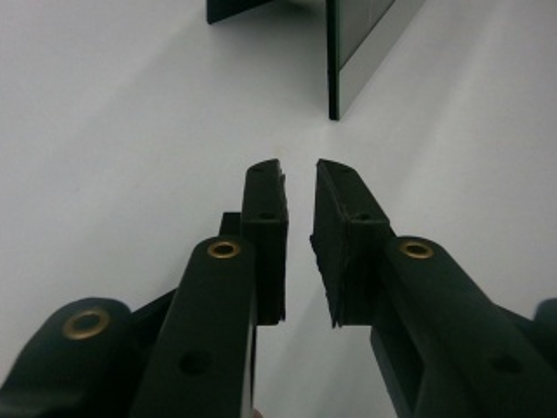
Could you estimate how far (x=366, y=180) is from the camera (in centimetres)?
17.1

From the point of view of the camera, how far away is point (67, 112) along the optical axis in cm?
17.6

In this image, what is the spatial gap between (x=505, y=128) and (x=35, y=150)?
22.4 centimetres

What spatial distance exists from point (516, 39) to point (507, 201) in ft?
0.36

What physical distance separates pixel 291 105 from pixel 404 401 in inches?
5.83

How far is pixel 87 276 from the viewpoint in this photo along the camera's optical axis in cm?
14.5

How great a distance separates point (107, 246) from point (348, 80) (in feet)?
0.44

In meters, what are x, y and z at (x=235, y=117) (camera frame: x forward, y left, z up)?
(0.181, 0.021, 0.044)

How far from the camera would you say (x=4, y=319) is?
136mm

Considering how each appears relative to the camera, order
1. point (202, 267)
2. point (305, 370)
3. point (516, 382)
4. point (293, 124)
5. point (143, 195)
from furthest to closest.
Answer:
point (293, 124)
point (143, 195)
point (305, 370)
point (202, 267)
point (516, 382)

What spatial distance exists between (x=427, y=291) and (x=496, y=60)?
0.20 metres

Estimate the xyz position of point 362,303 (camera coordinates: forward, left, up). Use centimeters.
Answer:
(8.6, -1.9, -2.1)

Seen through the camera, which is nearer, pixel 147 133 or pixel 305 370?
pixel 305 370

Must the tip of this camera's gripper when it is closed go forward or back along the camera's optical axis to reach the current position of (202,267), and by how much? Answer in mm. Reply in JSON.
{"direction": "back", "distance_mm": 40}

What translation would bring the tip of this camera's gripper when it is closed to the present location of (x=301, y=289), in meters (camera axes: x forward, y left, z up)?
(0.037, -0.001, -0.030)

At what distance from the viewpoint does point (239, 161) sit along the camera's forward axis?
17.1 cm

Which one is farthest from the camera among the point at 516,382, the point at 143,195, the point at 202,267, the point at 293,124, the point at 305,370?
the point at 293,124

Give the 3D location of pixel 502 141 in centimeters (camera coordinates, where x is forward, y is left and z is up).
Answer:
(18.6, -10.9, 3.3)

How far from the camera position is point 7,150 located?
0.17 m

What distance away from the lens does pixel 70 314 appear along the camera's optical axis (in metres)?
0.06

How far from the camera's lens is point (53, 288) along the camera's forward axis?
0.466 feet

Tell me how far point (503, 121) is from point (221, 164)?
14.3 centimetres

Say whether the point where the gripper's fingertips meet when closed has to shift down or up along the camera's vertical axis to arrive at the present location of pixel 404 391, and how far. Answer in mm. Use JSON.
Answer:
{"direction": "down", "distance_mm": 30}

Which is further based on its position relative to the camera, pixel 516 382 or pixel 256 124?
pixel 256 124

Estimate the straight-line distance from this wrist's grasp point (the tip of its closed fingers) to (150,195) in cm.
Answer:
8.0

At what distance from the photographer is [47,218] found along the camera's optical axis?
0.15 m

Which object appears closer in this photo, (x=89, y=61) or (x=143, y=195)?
(x=143, y=195)
